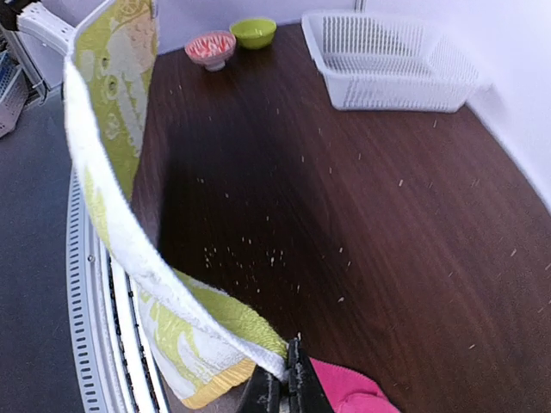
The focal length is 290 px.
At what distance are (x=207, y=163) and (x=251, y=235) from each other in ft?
0.491

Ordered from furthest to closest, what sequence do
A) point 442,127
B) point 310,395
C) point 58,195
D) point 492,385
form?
point 442,127
point 58,195
point 492,385
point 310,395

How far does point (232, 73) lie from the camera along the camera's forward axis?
1.958 feet

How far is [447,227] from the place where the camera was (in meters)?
0.390

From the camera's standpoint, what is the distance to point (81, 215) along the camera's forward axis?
0.418 meters

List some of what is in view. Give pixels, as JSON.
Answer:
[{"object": "towel", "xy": [129, 249]}, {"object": "green bowl", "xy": [254, 32]}]

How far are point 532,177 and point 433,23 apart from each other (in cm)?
43.4

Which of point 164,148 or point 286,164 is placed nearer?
point 286,164

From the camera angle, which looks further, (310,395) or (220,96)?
(220,96)

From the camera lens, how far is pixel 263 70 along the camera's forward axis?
0.595 m

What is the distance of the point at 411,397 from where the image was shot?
27.5 centimetres

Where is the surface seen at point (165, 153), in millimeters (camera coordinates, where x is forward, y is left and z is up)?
(480, 199, 90)

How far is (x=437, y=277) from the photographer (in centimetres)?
35.2

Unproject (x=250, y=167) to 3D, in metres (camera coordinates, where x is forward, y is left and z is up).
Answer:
(0.457, 0.045, 0.059)

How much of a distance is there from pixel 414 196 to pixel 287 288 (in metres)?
0.239

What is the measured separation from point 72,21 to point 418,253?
92.8 cm

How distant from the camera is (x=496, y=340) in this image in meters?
0.297

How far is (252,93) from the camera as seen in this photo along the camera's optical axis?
0.554 meters
